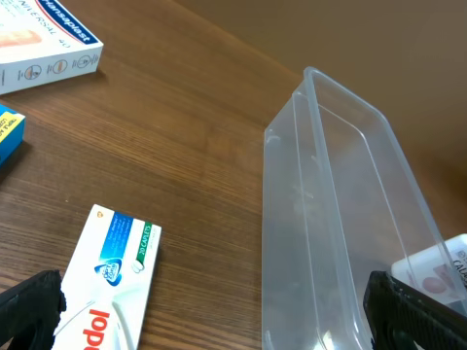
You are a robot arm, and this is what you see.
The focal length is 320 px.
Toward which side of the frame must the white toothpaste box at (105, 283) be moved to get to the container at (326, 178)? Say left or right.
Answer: right
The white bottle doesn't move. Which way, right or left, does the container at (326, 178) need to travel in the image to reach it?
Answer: right
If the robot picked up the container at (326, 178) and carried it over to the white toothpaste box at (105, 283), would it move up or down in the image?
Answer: down
